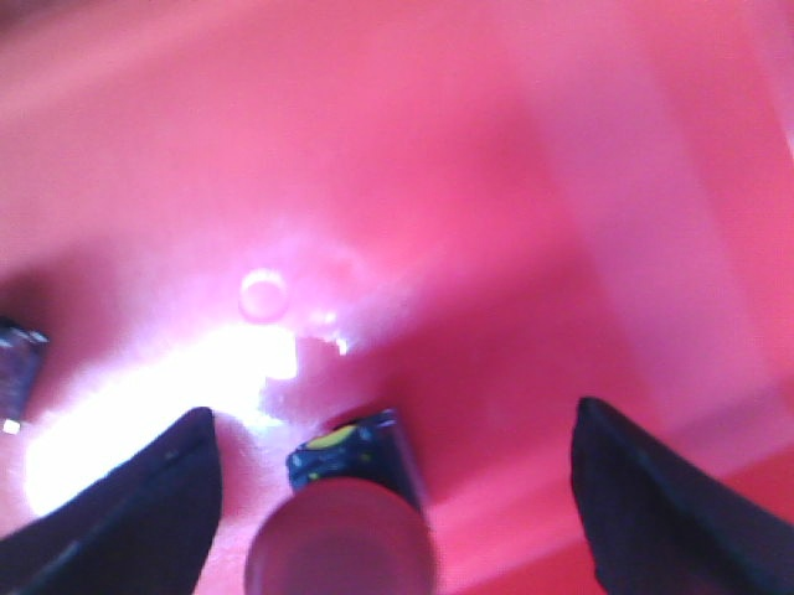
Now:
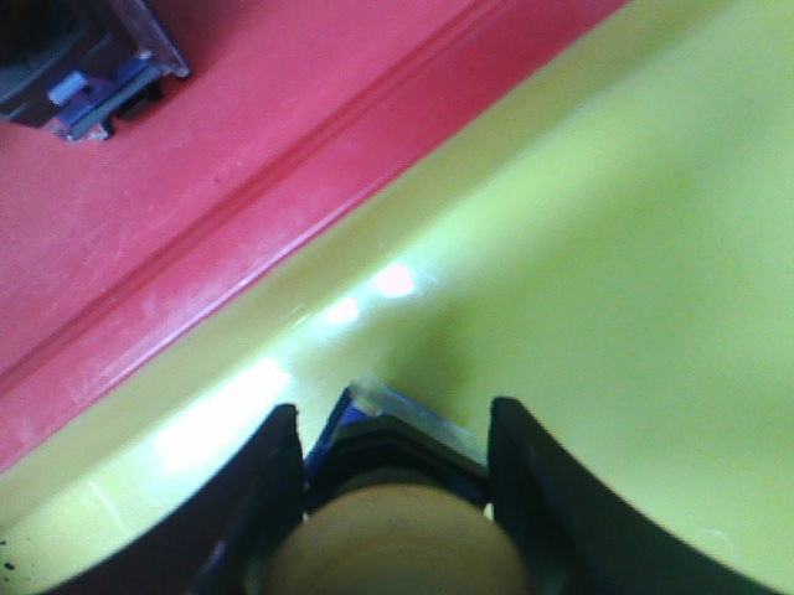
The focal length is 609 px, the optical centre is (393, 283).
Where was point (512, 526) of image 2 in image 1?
on the gripper
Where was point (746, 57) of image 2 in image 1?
out of view
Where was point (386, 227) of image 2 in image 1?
out of view
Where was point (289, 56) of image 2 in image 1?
[506, 498]
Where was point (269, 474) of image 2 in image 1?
on the gripper
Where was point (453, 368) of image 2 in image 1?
out of view
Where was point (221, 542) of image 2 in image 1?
on the gripper
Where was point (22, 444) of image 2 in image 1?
out of view
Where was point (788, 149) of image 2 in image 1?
out of view
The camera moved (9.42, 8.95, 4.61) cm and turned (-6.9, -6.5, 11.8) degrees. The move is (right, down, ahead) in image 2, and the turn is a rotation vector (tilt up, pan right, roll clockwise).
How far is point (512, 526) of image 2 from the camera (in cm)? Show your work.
Same point in image 1: it moves with the camera, so can't triangulate
Depth ~ 9.6 cm
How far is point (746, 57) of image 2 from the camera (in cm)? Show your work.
Same point in image 1: out of view, so can't triangulate
Depth ~ 14.0 cm
